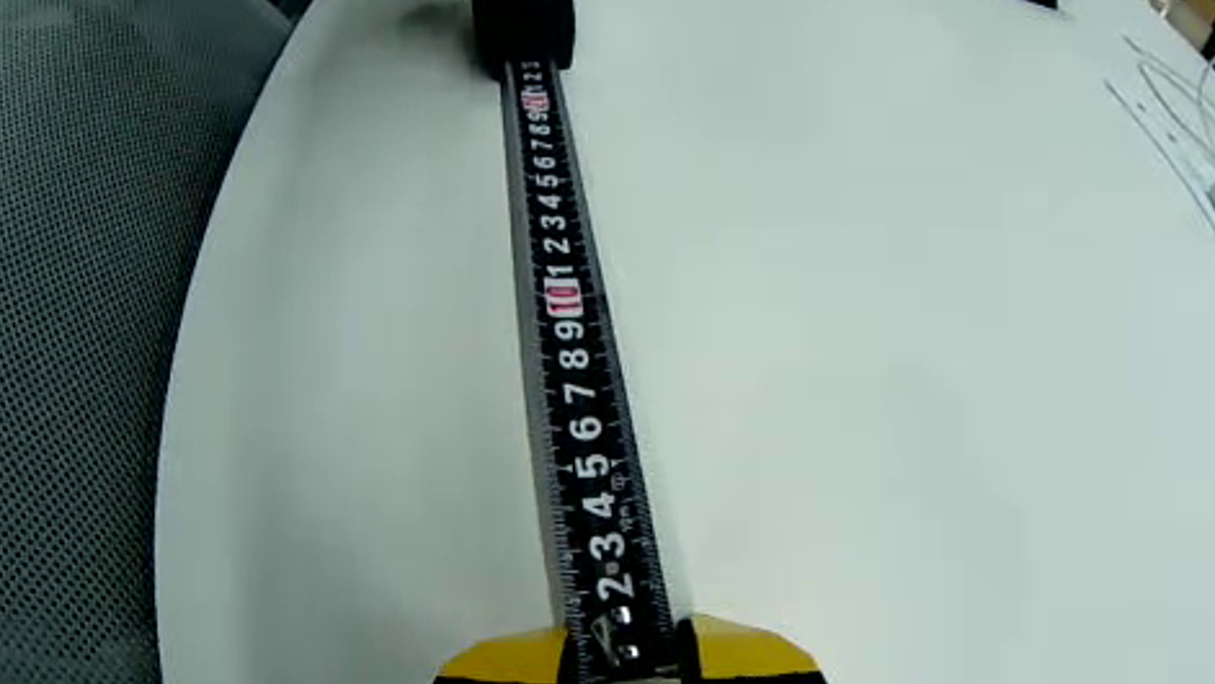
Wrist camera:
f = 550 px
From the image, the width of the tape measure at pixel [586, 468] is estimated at one inch.
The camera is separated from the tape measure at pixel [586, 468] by five inches.
